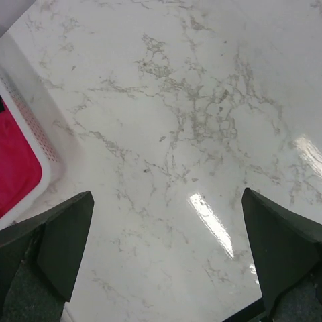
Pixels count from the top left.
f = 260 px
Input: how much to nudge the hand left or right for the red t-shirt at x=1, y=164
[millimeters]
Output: Maybe 301 millimeters to the left.
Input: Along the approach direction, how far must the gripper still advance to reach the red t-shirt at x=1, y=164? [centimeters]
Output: Approximately 21.6 centimeters.
